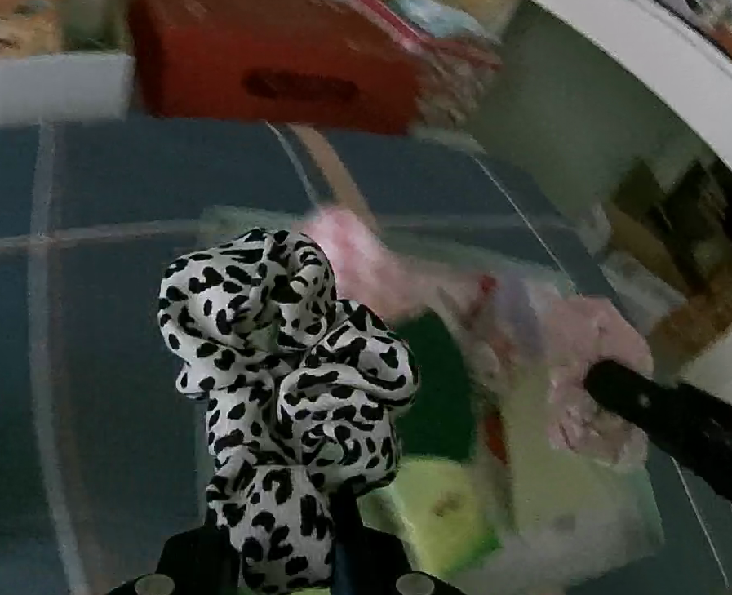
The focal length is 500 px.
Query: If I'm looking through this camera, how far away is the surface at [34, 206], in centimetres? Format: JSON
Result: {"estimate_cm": 26.9}
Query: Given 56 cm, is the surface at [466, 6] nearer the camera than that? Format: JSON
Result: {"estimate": false}
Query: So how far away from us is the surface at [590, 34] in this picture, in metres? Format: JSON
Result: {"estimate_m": 0.610}
